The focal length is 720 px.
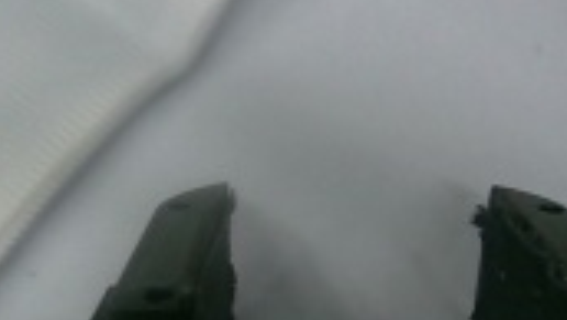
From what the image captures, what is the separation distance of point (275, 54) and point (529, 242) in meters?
0.069

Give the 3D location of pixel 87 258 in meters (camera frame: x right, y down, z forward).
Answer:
(-0.033, 0.017, 0.120)

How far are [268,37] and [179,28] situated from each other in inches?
0.67

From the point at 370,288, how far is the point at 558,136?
0.047 meters

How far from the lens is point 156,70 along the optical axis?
0.135 metres

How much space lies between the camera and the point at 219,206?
3.73 inches

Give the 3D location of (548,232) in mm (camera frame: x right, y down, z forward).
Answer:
(32, 9, 85)

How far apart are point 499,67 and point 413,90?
0.018 metres

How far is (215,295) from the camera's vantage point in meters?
0.085

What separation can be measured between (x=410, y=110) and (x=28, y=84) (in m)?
0.071

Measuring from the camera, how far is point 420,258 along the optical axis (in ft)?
0.399

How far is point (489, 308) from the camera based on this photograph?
3.85 inches

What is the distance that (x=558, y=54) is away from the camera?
0.463ft

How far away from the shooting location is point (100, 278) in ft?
0.389

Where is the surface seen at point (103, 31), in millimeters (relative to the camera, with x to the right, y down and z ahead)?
(-34, -24, 138)

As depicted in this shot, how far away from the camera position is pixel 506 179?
0.129 metres

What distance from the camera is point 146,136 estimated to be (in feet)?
0.427
